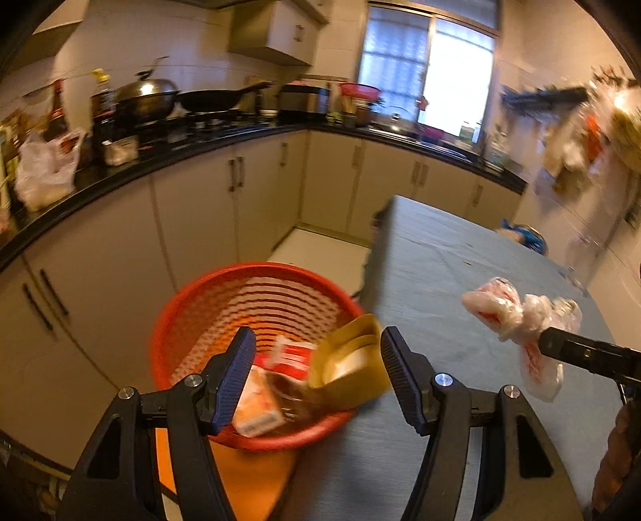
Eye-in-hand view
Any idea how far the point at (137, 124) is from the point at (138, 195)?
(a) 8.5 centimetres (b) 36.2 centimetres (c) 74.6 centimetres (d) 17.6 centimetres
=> b
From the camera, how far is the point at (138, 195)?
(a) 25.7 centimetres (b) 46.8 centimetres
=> b
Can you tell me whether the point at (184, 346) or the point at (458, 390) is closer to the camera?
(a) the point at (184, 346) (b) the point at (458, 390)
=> b
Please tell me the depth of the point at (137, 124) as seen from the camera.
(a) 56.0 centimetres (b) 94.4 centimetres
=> a
